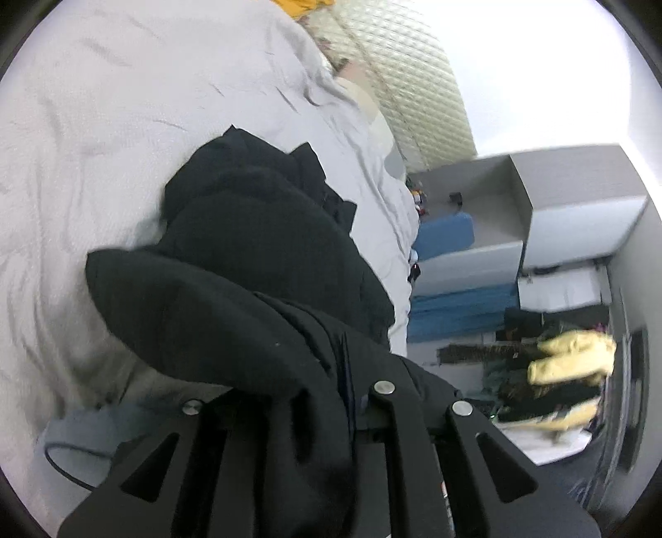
Guess how far pixel (404,68) is from the lens.
Close to 810 mm.

Checking: how far is pixel (413,327) from my camera right now?
Looks like 2037 mm.

Is it pixel (521,375) or pixel (427,229) that's farther from the camera?
Pixel (427,229) is the more distant one.

which is deeper pixel (397,176) or pixel (416,222)
I think pixel (416,222).

Quick check: how far is pixel (514,351) from pixel (427,229)?
Close to 823 mm.

How far apart, point to point, are pixel (413,327) and pixel (397,176)?
Somewhere around 1412 mm.

Find the distance between pixel (521,375) and pixel (416,222).
Just about 943 mm.

